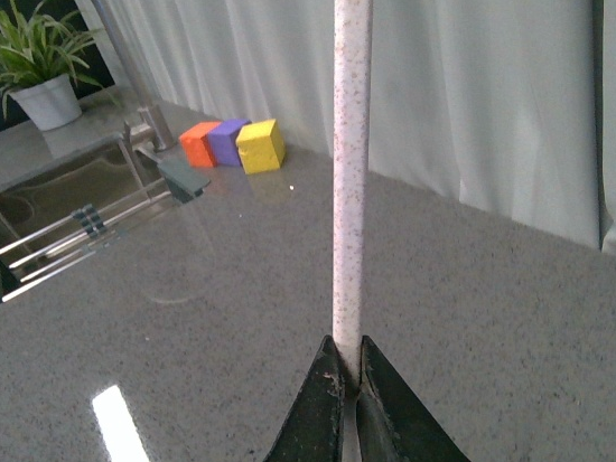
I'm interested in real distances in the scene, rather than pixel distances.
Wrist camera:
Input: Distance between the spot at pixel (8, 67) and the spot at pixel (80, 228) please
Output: 75.2 cm
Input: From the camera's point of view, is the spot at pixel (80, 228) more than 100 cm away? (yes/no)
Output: no
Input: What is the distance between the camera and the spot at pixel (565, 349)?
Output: 33.9 cm
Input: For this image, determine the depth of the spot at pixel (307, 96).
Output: 69.2 cm
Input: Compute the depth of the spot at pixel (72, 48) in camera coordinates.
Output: 134.9 cm
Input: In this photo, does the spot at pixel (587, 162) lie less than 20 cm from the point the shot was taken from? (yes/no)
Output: no
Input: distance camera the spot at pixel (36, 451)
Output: 37.6 cm
